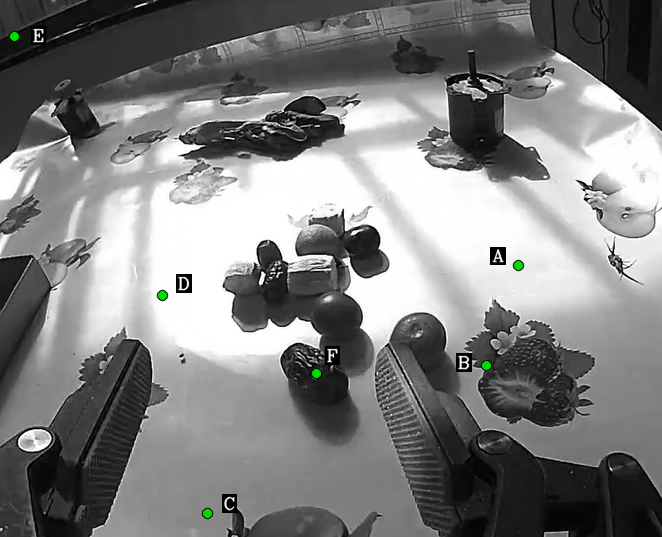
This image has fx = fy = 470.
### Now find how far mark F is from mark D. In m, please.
0.163 metres

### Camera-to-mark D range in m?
0.350 metres

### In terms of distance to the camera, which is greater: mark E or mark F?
Mark E

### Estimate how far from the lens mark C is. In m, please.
0.217 metres

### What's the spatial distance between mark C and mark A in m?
0.255 metres

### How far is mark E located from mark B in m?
1.832 metres

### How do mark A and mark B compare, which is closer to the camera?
Mark B

